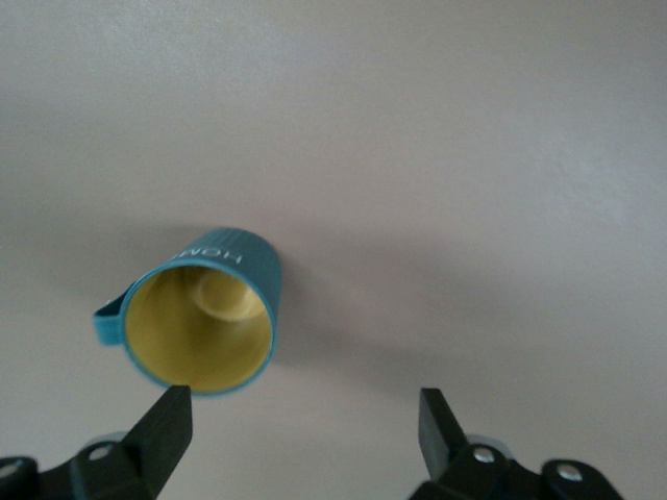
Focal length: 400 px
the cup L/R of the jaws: left
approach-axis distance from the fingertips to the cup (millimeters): 129
